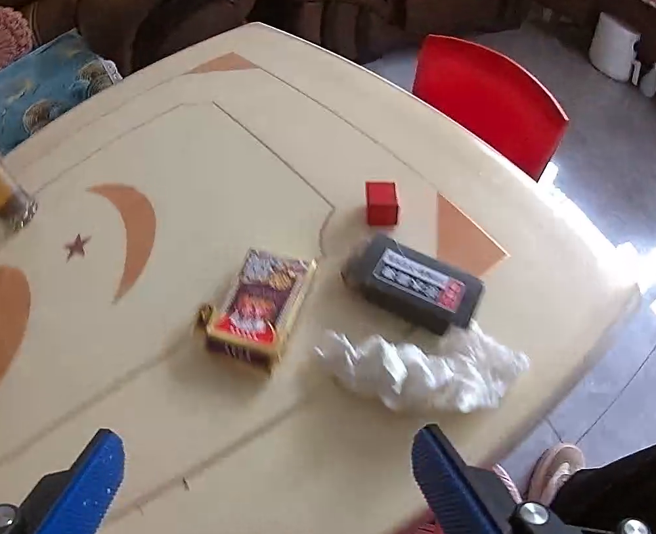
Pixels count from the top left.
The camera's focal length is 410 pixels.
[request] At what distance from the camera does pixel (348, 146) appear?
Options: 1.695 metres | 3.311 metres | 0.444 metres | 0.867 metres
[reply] 0.444 metres
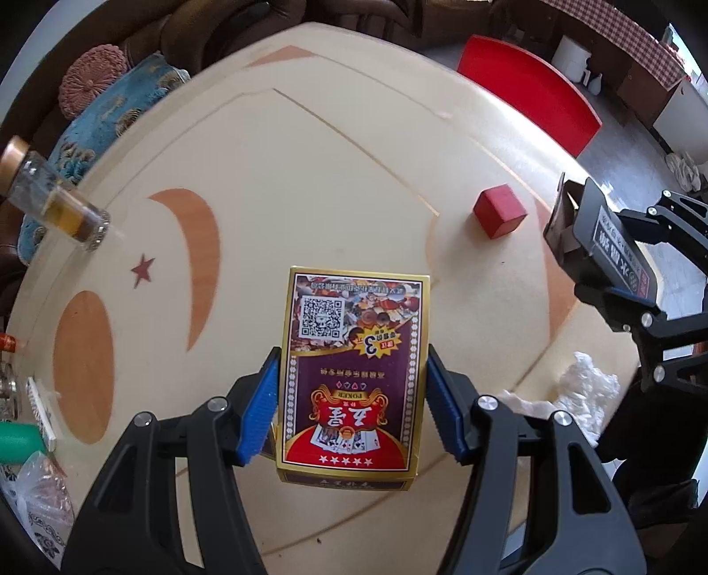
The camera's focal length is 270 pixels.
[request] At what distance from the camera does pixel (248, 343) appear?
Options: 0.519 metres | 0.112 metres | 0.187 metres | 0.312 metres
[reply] 0.187 metres
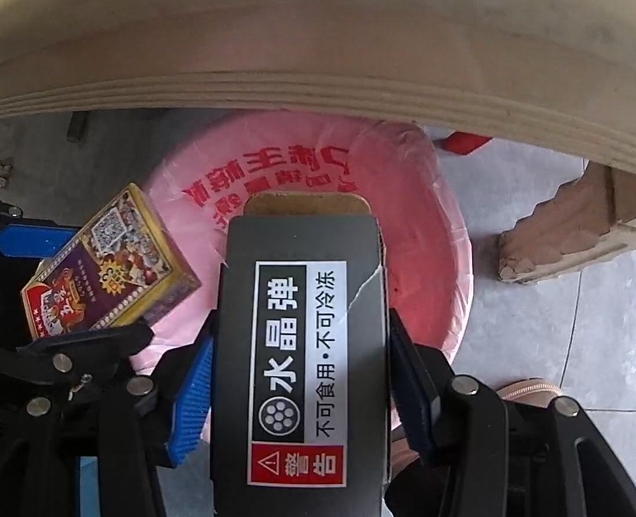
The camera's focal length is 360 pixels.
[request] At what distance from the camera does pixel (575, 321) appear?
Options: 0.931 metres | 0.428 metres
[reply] 0.428 metres
